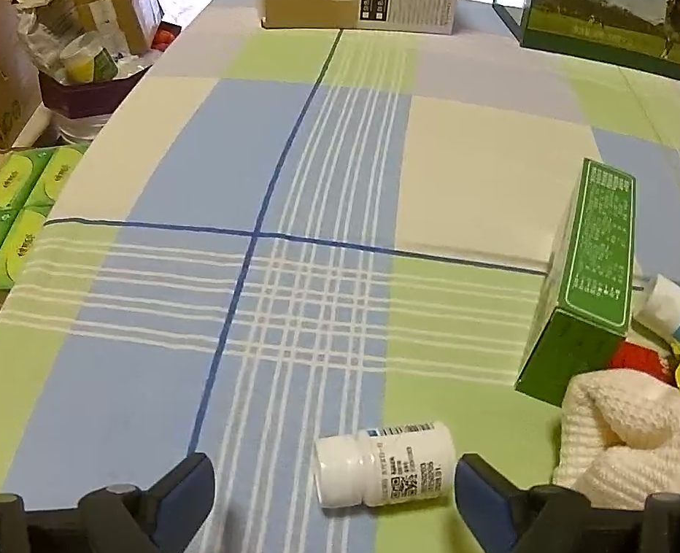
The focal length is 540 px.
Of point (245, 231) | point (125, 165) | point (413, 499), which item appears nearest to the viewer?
point (413, 499)

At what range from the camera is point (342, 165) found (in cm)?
31.9

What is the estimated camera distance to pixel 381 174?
1.033 ft

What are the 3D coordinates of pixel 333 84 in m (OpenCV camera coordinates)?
(-0.005, -0.143, 0.389)

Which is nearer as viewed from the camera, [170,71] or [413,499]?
[413,499]

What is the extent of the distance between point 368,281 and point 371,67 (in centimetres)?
23.0

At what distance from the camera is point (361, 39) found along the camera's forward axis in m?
0.453

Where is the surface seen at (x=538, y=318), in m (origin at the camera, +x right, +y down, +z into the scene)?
(0.086, 0.017, 0.226)

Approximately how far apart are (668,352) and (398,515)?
16.4 cm

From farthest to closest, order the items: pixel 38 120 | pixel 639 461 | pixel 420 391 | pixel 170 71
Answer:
pixel 38 120
pixel 170 71
pixel 420 391
pixel 639 461

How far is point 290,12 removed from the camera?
448 mm

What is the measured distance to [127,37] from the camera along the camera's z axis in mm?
850

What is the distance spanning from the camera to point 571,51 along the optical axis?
47.5 cm

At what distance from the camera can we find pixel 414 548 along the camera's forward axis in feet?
0.558

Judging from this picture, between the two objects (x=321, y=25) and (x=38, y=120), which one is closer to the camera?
(x=321, y=25)

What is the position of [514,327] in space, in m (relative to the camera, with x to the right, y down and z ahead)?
(0.080, 0.022, 0.243)

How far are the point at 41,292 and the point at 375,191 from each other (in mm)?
186

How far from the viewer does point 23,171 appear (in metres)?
0.601

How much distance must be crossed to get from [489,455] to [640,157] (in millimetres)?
284

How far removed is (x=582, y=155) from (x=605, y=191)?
13.8cm

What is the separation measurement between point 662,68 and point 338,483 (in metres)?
0.552

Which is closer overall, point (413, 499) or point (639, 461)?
point (639, 461)

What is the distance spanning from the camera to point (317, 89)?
38.1 cm
